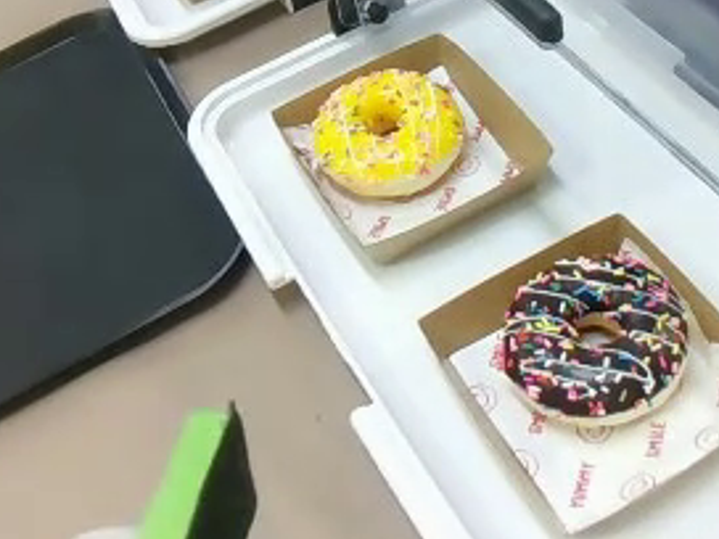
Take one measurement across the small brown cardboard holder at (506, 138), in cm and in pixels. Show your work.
Real span ≈ 13.2 cm
Edge pixels: (318, 192), (505, 94)
Span in pixels = √((505 − 318)² + (192 − 94)²) = 211 px
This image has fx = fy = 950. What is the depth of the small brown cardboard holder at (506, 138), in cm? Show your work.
Distance from the camera = focal length × real span ÷ span in pixels = 950 × 13.2 ÷ 211 = 59.4 cm
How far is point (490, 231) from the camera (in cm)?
55.8
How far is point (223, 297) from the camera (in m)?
0.548
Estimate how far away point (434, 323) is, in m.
0.483
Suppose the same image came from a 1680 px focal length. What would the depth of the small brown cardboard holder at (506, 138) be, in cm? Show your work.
Distance from the camera = focal length × real span ÷ span in pixels = 1680 × 13.2 ÷ 211 = 105.1 cm
